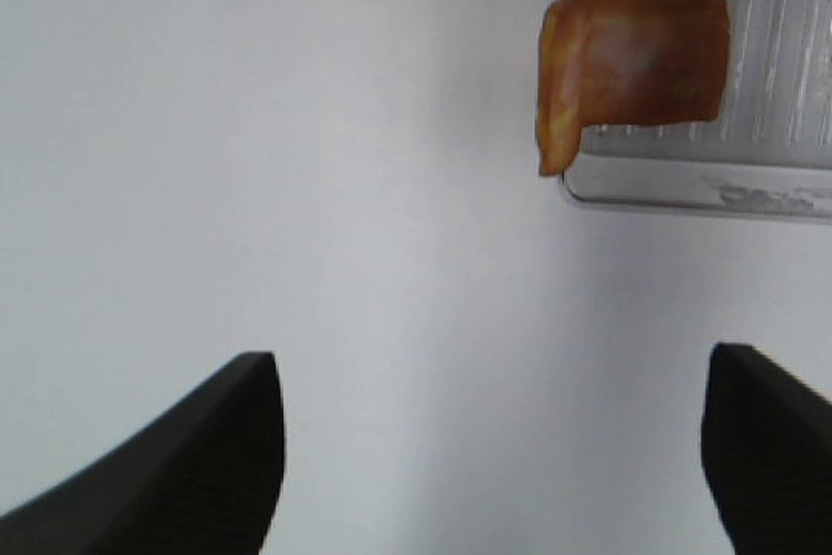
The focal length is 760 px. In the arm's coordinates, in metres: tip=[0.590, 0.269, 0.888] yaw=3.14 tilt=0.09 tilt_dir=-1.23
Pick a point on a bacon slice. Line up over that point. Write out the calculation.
Bacon slice: at (627, 59)
Where the gripper would land: (496, 170)
Offset right in the image ≈ 0.044 m
Offset up in the image ≈ 0.040 m
Image right, in the arm's axes = (cos(yaw), sin(yaw)) = (cos(3.14), sin(3.14)) = (-1.000, 0.002)
Image up, in the arm's axes = (-sin(yaw), cos(yaw)) = (-0.002, -1.000)
Move = offset right × image right + offset up × image up = 0.044 × (-1.000, 0.002) + 0.040 × (-0.002, -1.000) = (-0.044, -0.040) m
New position = tip + move = (0.590, 0.269) + (-0.044, -0.040) = (0.546, 0.229) m
Length of the move = √((-0.044)² + (-0.040)²) = 0.059 m
Lined up before the move (within 0.02 m)? 0.059 ≥ 0.02, so no
